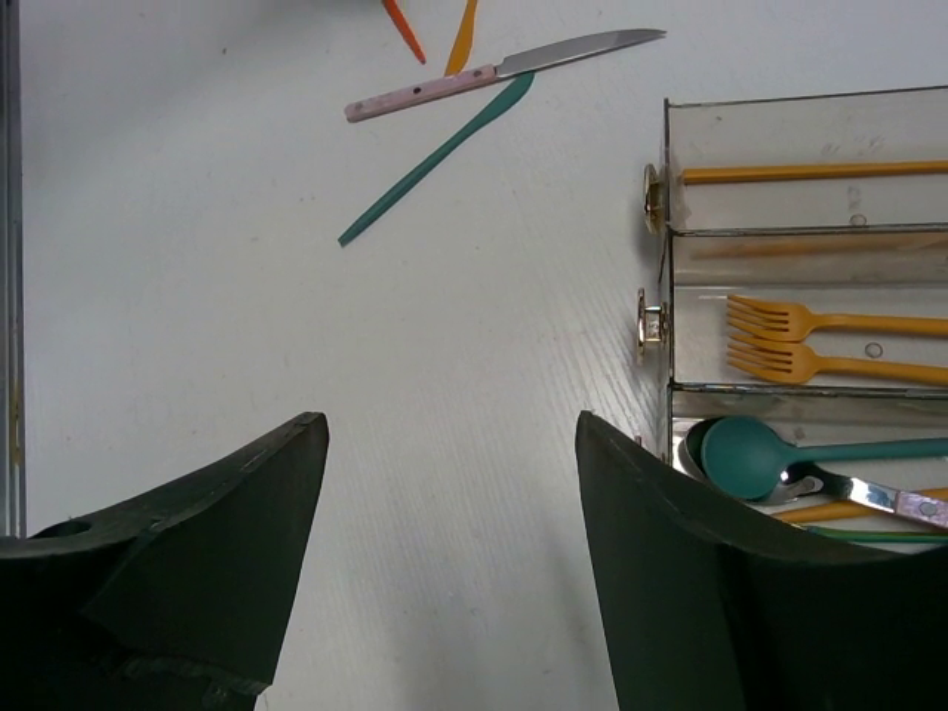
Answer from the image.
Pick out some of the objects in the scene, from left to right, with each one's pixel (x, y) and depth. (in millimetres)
- orange plastic utensil: [464, 39], 439 mm
- teal spoon: [513, 94], 412 mm
- knife with pink handle: [566, 51], 414 mm
- teal spoon: [742, 456], 291 mm
- yellow fork: [772, 362], 312 mm
- yellow fork: [790, 322], 317 mm
- orange plastic utensil: [837, 510], 284 mm
- clear drawer organizer: [853, 245], 325 mm
- green utensil handle: [926, 448], 284 mm

